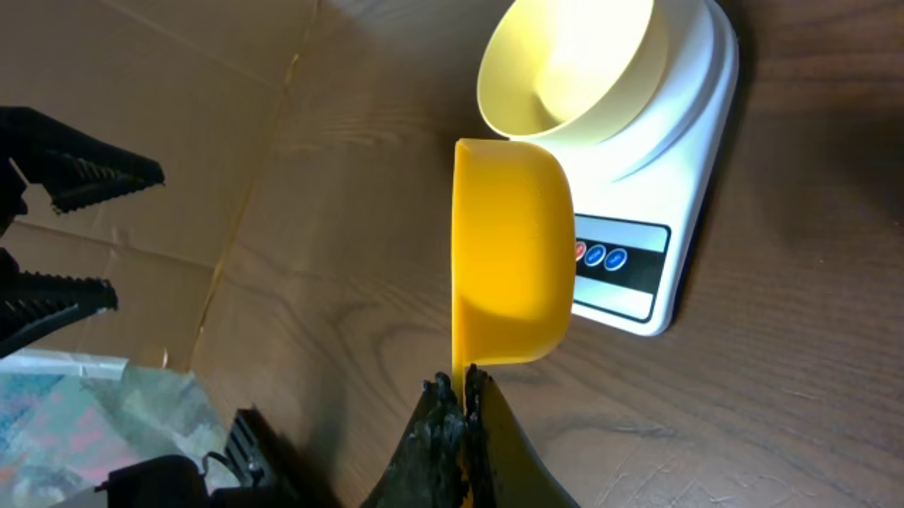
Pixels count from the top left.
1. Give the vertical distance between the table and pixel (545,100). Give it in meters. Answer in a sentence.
Its height is 0.042 meters.
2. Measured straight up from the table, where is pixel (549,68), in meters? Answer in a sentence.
It's 0.048 meters up.
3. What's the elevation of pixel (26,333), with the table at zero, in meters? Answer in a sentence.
Its height is 0.260 meters.
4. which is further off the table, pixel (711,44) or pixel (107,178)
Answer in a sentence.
It's pixel (107,178).
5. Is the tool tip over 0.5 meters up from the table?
nope
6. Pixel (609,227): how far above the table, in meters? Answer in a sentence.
Its height is 0.021 meters.
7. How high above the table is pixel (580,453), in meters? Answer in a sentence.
Its height is 0.000 meters.
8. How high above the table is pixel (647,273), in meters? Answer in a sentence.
It's 0.019 meters up.
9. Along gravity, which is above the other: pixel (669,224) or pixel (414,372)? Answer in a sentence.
Pixel (669,224) is higher.
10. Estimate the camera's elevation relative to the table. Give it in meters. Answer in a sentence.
The camera is at 0.263 meters.
